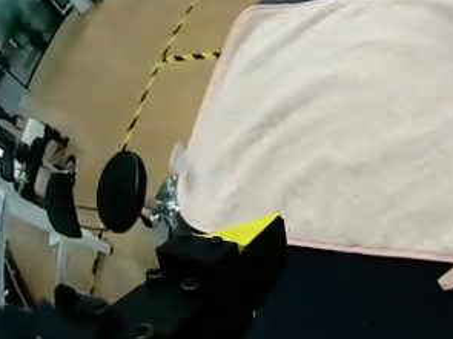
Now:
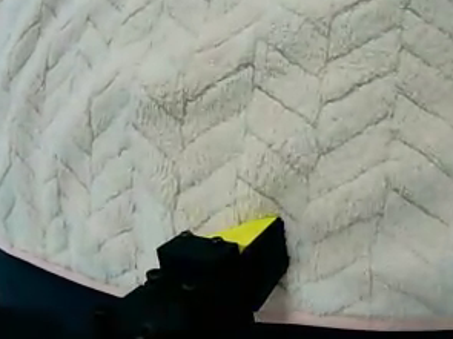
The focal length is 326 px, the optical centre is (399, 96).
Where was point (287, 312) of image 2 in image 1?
[389, 244]
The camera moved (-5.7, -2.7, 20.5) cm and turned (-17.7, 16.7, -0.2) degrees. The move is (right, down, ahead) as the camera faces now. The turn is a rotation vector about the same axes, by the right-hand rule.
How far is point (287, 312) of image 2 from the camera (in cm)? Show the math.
In image 1: (389, 244)
Lens distortion: too large to triangulate
Estimated depth ≈ 8.9 cm
